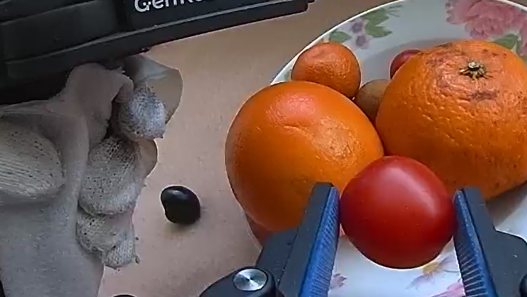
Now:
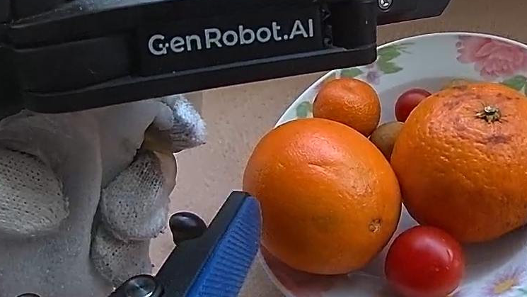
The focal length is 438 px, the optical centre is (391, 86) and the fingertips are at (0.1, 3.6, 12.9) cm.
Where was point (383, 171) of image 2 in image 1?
[364, 131]
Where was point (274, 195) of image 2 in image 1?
[251, 159]
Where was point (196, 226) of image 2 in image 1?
[187, 199]
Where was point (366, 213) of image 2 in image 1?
[345, 175]
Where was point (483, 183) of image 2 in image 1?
[468, 141]
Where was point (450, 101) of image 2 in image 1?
[433, 58]
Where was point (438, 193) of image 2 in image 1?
[421, 152]
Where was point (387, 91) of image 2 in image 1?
[377, 54]
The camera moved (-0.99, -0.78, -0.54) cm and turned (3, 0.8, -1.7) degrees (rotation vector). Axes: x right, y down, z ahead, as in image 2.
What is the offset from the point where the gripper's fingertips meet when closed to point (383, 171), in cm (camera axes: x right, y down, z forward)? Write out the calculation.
In image 1: (364, 131)
Lens distortion: small
With the camera's turn undone = (364, 131) rotated by (-3, -0.8, 1.7) degrees = (356, 153)
Shift in x = 356 - 383 = -27 px
Pixels from centre = 356 - 391 = -35 px
Depth = (focal length * move right - pixels from centre * move ahead) / shift = (438 * (-0.99) - (-35) * (-0.54)) / (-27) = (-433.62 - 18.9) / (-27) = -452.52 / (-27) = 16.8 cm
Right of the camera = (x - centre x) * depth / focal length = (383 - 391) * 16.8 / 438 = -0.3 cm
Down from the camera = (y - centre y) * depth / focal length = (171 - 86) * 16.8 / 438 = 3.3 cm
Offset = (right, down, depth) - fingertips = (-0.3, 3.3, 16.8) - (0.1, 3.6, 12.9) = (-0.4, -0.3, 3.9) cm
Between the fingers? no
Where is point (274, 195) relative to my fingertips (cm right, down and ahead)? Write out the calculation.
In image 1: (251, 159)
Lens distortion: small
With the camera's turn undone = (251, 159) rotated by (-3, -0.8, 1.7) degrees = (240, 179)
Shift in x = 240 - 274 = -34 px
Pixels from centre = 240 - 391 = -151 px
Depth = (focal length * move right - pixels from centre * move ahead) / shift = (438 * (-0.99) - (-151) * (-0.54)) / (-34) = (-433.62 - 81.54) / (-34) = -515.16 / (-34) = 15.2 cm
Right of the camera ≈ -4.3 cm
Down from the camera ≈ 4.0 cm
Offset = (right, down, depth) - fingertips = (-4.3, 4.0, 15.2) - (0.1, 3.6, 12.9) = (-4.4, 0.4, 2.3) cm
Between the fingers? no
